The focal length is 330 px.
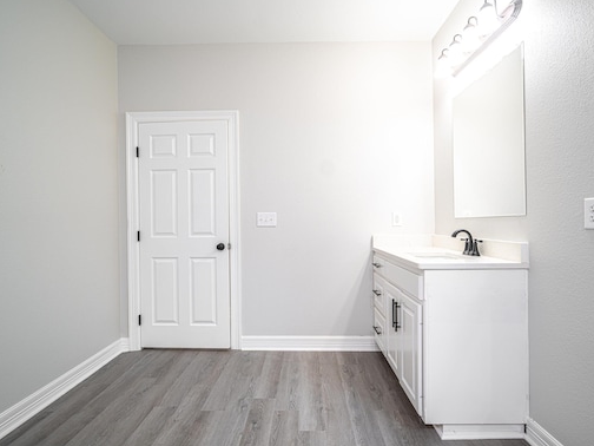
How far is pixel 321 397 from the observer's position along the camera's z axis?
2.06 metres

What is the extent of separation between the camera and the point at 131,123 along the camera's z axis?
2.92m

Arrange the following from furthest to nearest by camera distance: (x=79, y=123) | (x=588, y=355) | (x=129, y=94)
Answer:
(x=129, y=94) > (x=79, y=123) > (x=588, y=355)

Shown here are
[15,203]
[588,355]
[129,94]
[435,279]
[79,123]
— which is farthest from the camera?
[129,94]

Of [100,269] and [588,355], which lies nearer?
[588,355]

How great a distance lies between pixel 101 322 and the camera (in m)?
2.70

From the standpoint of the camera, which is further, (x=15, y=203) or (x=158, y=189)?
(x=158, y=189)

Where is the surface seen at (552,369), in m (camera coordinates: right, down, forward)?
(1.14, 0.65, 1.42)

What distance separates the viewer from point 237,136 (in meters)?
2.84

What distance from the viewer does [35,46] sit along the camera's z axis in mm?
2098

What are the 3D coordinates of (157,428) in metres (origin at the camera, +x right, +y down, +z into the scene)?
(-0.73, 1.09, 1.81)

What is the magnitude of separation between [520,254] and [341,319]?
1.56 metres

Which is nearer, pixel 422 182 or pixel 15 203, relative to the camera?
pixel 15 203

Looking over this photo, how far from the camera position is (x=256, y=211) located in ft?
9.40

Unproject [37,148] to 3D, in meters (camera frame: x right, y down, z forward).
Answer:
(-1.58, -0.46, 2.10)

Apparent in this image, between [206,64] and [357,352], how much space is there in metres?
2.76

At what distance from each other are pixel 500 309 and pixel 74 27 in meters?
3.28

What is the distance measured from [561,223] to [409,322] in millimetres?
863

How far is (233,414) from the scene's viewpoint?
1.91 metres

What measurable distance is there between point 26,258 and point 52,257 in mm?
196

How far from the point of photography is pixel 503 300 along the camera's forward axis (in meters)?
1.59

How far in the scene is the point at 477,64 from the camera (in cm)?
205

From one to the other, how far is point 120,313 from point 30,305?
0.94 meters
